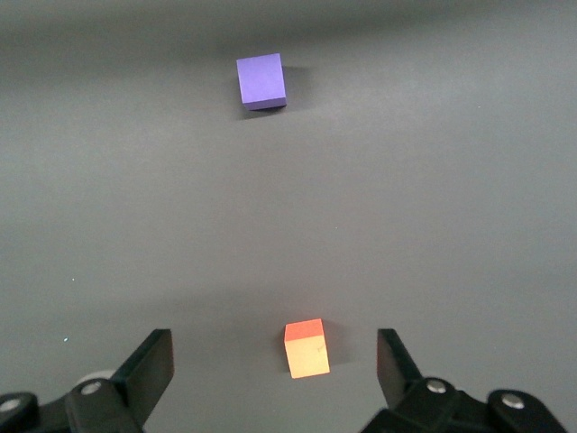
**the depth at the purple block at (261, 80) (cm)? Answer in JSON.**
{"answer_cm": 48.7}

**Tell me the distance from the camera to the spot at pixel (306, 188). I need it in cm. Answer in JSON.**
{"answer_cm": 56.1}

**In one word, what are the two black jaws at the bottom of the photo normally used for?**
Grasping

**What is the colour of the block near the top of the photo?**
The block near the top of the photo is purple.

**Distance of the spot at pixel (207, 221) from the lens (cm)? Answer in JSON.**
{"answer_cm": 57.2}

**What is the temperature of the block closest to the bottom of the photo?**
The temperature of that block cannot be determined from the photo.

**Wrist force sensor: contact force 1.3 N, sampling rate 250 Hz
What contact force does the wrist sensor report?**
The wrist sensor reports a contact force of 1.3 N.

